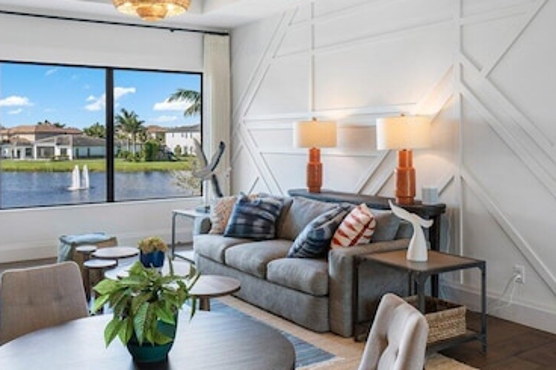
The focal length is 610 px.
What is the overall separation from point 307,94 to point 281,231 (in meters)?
1.75

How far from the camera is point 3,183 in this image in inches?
261

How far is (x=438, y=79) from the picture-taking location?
4.98 m

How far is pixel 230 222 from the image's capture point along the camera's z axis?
17.9 ft

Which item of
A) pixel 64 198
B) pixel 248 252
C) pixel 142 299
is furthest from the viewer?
pixel 64 198

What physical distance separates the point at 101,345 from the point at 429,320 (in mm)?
2242

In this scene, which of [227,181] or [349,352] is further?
[227,181]

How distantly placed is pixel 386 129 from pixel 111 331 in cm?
347

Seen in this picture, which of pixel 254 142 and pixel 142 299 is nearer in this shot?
pixel 142 299

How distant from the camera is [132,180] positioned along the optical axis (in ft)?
24.6

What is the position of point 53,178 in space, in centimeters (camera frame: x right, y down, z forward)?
(-262, -7, 705)

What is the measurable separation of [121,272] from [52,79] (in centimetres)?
372

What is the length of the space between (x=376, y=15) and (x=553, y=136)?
81.1 inches

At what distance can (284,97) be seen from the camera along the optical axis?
6.80 meters

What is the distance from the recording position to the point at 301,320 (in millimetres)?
4378

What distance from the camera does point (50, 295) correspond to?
99.5 inches

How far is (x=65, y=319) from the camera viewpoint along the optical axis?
8.35 ft

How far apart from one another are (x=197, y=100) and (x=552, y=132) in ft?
15.7

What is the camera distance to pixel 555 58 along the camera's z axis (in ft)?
13.6

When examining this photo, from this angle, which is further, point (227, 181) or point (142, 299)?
point (227, 181)

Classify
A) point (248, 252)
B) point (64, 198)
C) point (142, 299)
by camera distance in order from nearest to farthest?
point (142, 299) → point (248, 252) → point (64, 198)

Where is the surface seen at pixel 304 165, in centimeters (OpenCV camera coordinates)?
(28, -22, 657)

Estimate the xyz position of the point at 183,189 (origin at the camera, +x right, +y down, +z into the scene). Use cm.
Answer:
(-122, 5, 788)
